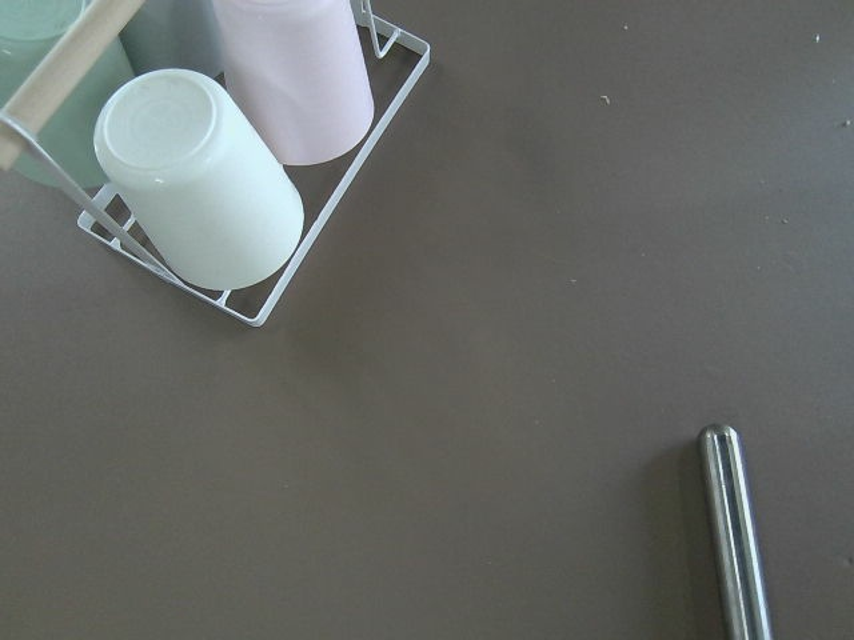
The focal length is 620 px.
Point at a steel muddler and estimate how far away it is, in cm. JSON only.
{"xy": [734, 535], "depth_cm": 35.7}
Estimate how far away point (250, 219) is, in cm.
27.8
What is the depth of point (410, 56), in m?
0.446
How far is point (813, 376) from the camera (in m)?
0.401
